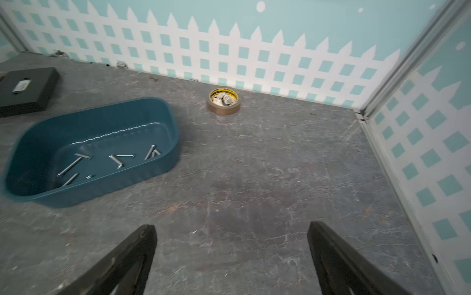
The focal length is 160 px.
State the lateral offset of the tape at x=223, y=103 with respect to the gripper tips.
left: 0.027 metres

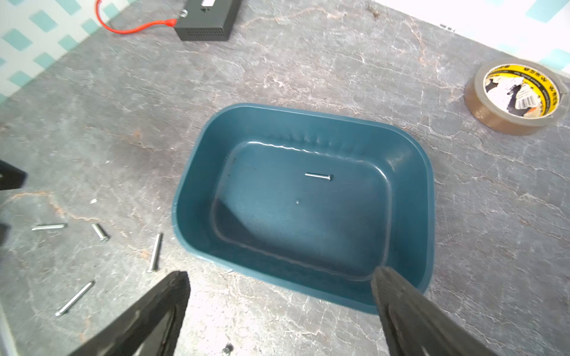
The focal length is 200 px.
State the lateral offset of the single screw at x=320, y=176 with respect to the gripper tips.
right: 0.051 metres

